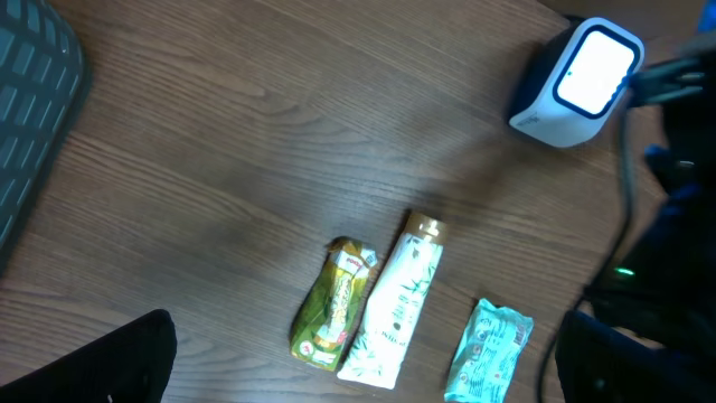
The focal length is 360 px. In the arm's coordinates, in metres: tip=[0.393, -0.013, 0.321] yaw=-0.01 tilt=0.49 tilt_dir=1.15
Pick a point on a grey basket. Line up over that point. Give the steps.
Grey basket: pixel (46, 80)
Where the gripper would land: (299, 227)
Offset right in the image ≈ -0.215 m
Offset up in the image ≈ 0.131 m
Image right, in the arm's axes = (cos(yaw), sin(yaw)) = (cos(-0.01), sin(-0.01)) = (1.000, -0.010)
Image up, in the arm's axes = (-sin(yaw), cos(yaw)) = (0.010, 1.000)
Move = offset right · image right + offset up · image up = -0.215 · (1.000, -0.010) + 0.131 · (0.010, 1.000) = (-0.214, 0.133) m
Goal = tip + move = (0.393, -0.013) + (-0.214, 0.133) = (0.179, 0.120) m
Distance to move = √((-0.214)² + 0.133²) = 0.252 m
Lined up before moving (within 0.02 m)? 0.252 ≥ 0.02, so no
